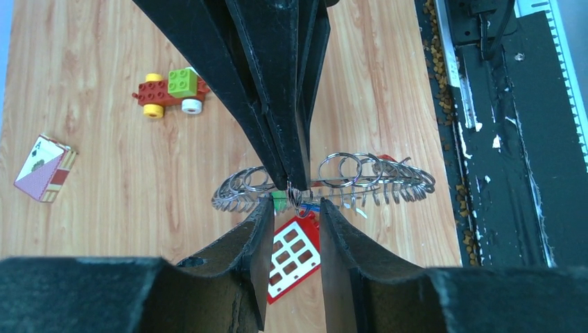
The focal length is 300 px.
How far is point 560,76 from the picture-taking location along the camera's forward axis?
338 millimetres

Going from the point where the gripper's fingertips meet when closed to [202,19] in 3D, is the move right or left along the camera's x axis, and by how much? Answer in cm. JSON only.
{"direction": "left", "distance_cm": 2.6}

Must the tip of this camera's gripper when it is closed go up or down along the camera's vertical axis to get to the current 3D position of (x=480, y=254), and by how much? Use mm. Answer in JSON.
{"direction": "down", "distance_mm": 77}

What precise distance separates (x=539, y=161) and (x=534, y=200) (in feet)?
0.144

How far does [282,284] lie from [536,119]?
34.3cm

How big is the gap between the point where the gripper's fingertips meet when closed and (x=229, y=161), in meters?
0.282

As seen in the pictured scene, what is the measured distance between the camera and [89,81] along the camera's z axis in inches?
19.53

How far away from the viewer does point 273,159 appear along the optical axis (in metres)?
0.120

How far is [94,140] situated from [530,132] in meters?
0.604

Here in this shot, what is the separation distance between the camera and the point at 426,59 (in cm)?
39.1

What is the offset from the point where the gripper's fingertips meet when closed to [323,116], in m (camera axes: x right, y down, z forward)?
(0.033, -0.088, 0.247)

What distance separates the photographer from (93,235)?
44.5cm

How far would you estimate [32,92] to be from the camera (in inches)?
20.50

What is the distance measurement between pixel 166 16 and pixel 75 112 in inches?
20.91

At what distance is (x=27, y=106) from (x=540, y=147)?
77.2 cm

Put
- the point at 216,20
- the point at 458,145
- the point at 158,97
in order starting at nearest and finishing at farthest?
1. the point at 216,20
2. the point at 458,145
3. the point at 158,97

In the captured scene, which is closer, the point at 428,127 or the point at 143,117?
the point at 428,127

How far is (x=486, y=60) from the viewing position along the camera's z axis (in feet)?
1.165

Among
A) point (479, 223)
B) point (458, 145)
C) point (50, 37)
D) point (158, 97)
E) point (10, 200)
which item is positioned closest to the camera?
point (479, 223)

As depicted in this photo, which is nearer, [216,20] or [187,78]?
[216,20]

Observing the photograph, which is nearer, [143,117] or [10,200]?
[143,117]

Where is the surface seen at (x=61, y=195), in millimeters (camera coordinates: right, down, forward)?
(-378, 42, 470)

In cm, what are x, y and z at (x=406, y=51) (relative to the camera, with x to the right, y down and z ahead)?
(13.9, -15.2, 38.6)

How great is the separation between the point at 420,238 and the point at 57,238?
0.528 metres

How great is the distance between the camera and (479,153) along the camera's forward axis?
348 millimetres

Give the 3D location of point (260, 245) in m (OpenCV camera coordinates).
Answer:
(-0.012, 0.023, 0.093)

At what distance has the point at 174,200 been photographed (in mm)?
424
